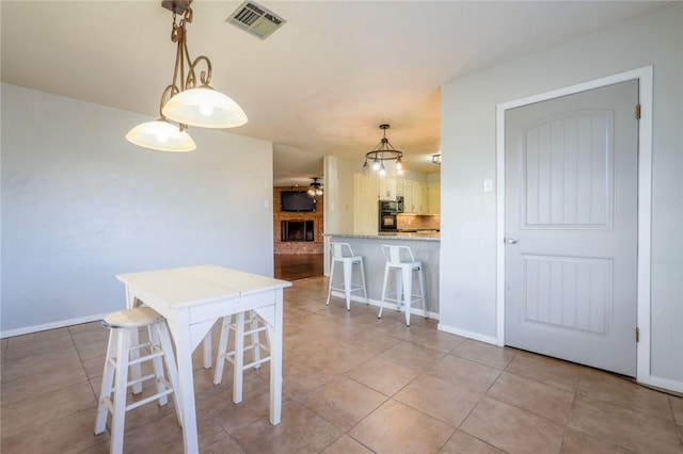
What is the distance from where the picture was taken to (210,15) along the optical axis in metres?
2.00

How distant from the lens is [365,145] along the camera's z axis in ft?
18.2

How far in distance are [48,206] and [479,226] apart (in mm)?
4313

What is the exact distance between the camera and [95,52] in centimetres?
244

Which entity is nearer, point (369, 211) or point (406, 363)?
point (406, 363)

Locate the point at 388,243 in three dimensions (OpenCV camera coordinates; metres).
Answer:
(0.61, 0.21, 3.94)

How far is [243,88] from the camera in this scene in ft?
10.2

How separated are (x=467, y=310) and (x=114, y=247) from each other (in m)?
3.93

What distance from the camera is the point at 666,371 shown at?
6.53ft

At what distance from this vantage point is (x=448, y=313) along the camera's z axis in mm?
3035

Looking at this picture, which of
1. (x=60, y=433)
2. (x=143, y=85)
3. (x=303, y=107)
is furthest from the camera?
(x=303, y=107)

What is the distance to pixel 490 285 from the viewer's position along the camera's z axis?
275 cm

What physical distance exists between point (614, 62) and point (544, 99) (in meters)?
0.44

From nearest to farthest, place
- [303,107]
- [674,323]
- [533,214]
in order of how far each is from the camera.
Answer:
[674,323] < [533,214] < [303,107]

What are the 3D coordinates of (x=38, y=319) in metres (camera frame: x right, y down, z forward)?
(-3.10, 0.95, 3.16)

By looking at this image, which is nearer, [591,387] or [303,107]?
[591,387]

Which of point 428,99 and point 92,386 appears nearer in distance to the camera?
point 92,386

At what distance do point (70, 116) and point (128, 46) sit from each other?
1618 millimetres

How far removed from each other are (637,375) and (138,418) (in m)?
3.18

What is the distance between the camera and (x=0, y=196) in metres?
2.96

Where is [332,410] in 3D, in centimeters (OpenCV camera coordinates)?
(-5, 108, 181)

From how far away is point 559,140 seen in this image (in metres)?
2.38

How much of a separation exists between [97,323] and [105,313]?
152 mm
